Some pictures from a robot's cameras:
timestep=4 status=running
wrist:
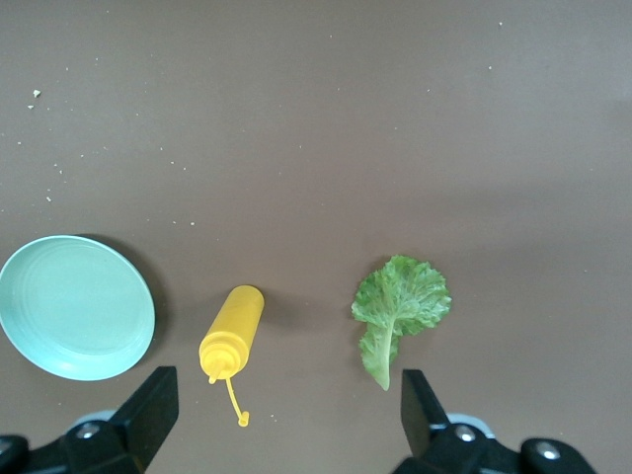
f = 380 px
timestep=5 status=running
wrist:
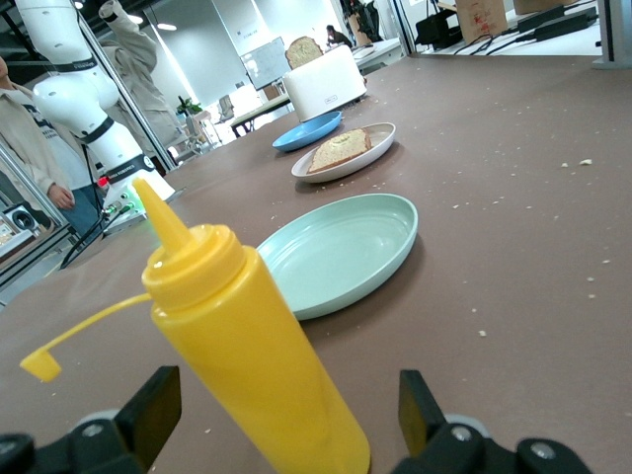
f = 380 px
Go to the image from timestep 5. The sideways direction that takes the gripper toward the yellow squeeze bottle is left.
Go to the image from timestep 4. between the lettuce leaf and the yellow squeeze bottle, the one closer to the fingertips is the yellow squeeze bottle.
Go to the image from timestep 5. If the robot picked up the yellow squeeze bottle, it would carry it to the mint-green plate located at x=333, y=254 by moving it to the right in the frame.
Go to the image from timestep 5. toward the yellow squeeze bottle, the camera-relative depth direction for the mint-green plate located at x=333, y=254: closer
